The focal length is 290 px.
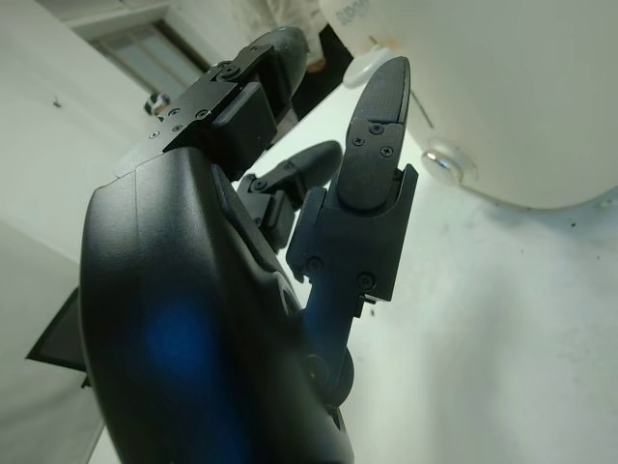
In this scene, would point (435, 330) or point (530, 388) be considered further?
point (435, 330)

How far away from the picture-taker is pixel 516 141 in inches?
5.03

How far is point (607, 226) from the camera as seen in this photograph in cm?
12.7

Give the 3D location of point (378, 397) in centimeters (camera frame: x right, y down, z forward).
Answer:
(4.3, 9.8, 16.3)

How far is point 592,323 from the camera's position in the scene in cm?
11.3

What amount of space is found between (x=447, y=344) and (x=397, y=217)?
11.1cm

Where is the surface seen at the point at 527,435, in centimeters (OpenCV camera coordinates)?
(8.7, 8.1, 10.7)

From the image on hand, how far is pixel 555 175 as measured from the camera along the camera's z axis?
5.10 inches

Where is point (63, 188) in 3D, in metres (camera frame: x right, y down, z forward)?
(-1.053, -0.156, 1.258)

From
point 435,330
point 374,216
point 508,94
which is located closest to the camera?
point 374,216

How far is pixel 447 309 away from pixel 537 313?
1.65 inches

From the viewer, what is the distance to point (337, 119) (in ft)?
1.605

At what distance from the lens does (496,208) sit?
177 mm

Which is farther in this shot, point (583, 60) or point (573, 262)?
point (573, 262)

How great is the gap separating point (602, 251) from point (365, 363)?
133 millimetres

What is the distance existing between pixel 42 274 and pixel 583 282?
146.6cm

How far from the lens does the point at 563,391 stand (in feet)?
0.351

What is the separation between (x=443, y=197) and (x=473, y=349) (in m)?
0.113

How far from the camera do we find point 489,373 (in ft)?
0.426

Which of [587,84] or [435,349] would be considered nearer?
[587,84]

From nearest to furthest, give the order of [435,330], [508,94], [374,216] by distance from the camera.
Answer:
[374,216] < [508,94] < [435,330]

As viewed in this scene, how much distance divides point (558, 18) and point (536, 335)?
12.2 cm

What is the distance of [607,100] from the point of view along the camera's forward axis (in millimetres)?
98
